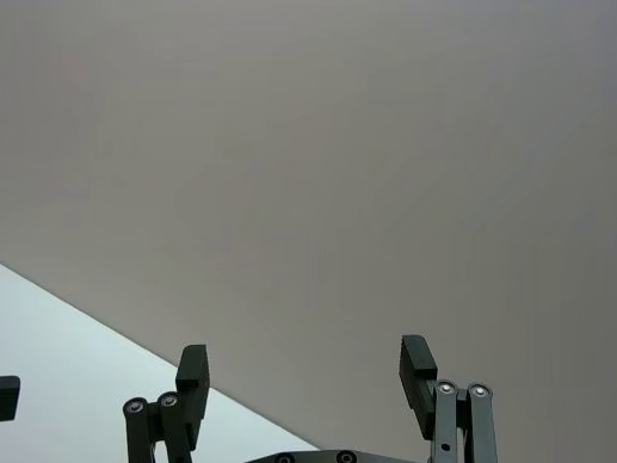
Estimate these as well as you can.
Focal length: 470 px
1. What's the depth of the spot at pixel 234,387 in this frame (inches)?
About 19.4 inches.
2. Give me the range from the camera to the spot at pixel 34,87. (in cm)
It's 59.9 centimeters away.
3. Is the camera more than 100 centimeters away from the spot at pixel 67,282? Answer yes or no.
no
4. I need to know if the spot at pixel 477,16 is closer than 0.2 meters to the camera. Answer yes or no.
no
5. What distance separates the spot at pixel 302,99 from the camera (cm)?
It's 43.1 centimeters away.
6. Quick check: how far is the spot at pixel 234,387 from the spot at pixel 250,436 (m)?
~0.061 meters
